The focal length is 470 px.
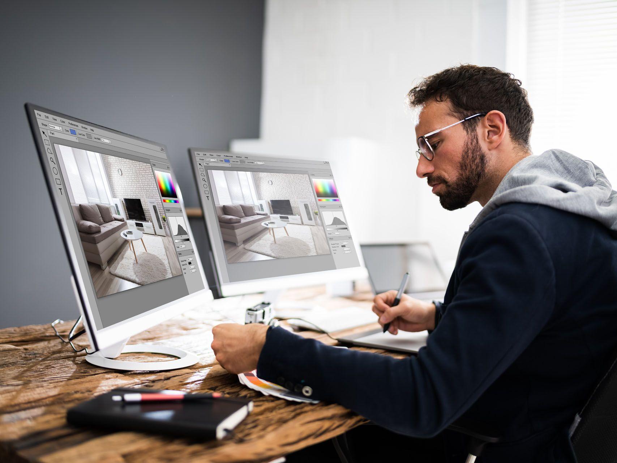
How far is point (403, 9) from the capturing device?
2.31 meters

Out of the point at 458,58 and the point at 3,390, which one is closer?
the point at 3,390

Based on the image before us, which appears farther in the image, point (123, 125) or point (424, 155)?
point (123, 125)

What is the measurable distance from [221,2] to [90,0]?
80 centimetres

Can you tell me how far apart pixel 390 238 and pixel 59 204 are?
1.79m

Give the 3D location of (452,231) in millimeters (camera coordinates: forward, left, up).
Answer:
(2236, -685, 1)

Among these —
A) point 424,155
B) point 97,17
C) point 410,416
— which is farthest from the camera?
point 97,17

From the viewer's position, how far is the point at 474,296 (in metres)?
0.75

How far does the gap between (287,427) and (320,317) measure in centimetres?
73

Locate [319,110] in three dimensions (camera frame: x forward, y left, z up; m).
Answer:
(2.58, -0.06, 0.66)

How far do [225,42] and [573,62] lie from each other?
5.60ft

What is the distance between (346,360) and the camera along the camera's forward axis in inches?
30.9

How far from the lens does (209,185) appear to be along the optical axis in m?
1.30

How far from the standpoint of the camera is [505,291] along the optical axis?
722 mm

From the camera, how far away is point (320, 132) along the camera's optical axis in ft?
8.46

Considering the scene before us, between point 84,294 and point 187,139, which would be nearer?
point 84,294

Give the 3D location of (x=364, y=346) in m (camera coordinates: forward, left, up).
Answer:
(1.17, -0.14, -0.29)

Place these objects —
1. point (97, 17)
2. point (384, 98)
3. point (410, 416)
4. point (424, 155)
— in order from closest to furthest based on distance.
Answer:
point (410, 416) < point (424, 155) < point (97, 17) < point (384, 98)

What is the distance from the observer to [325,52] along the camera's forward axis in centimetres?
255

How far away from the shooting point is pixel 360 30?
242 cm

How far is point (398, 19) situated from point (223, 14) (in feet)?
3.13

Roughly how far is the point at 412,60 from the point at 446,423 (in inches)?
76.9

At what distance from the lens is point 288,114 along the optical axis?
106 inches
